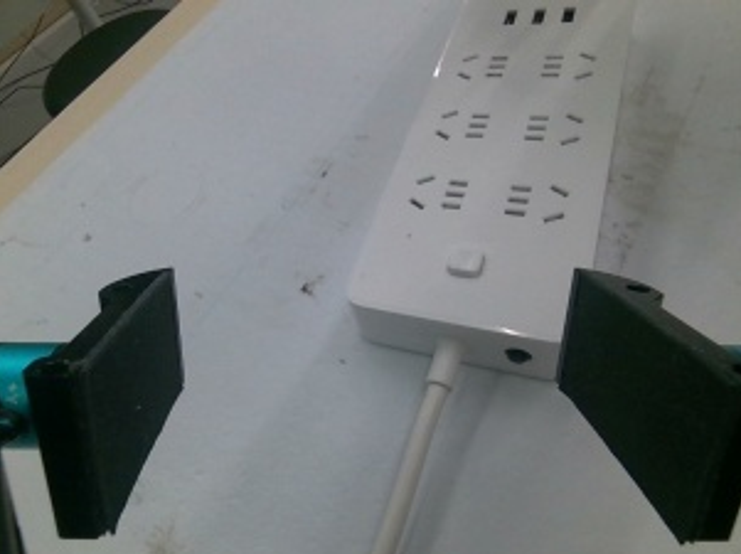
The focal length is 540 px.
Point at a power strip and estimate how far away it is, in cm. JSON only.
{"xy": [483, 232], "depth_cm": 20.8}
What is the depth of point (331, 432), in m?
0.212
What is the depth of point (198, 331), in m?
0.259
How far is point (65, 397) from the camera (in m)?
0.070
